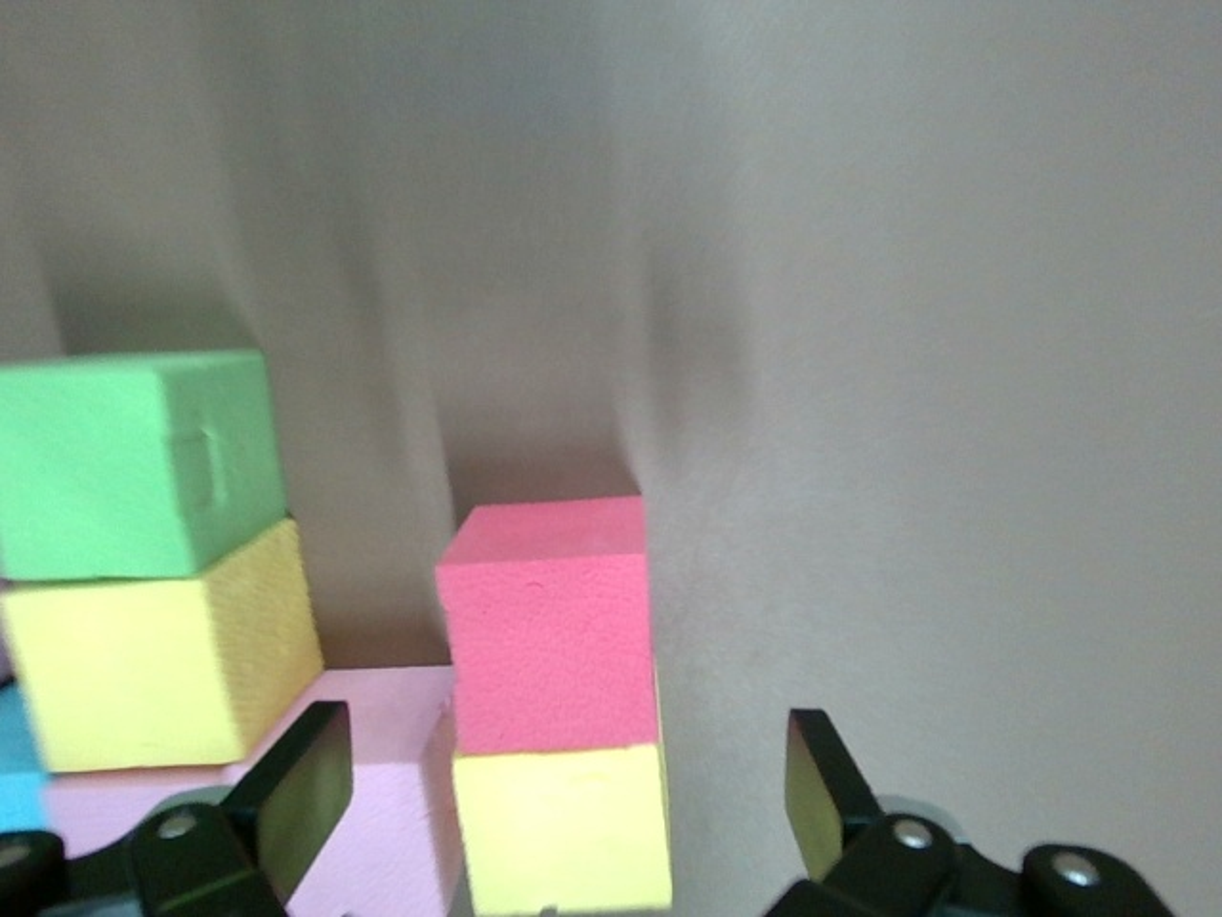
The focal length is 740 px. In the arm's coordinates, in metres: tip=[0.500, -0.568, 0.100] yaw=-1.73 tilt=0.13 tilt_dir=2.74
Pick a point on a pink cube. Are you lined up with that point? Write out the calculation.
Pink cube: pixel (548, 619)
Where the gripper would land: (581, 677)
Offset right in the picture ≈ -0.008 m
Offset up in the picture ≈ 0.016 m
Picture right, in the arm's axes = (cos(yaw), sin(yaw)) = (cos(-1.73), sin(-1.73)) = (-0.159, -0.987)
Picture up, in the arm's axes = (-sin(yaw), cos(yaw)) = (0.987, -0.159)
Move = offset right · picture right + offset up · picture up = -0.008 · (-0.159, -0.987) + 0.016 · (0.987, -0.159) = (0.017, 0.005) m
Target = tip + move = (0.500, -0.568) + (0.017, 0.005) = (0.517, -0.563) m
Distance to move = √(0.017² + 0.005²) = 0.018 m
Lined up (within 0.02 m)? 0.018 < 0.02, so yes
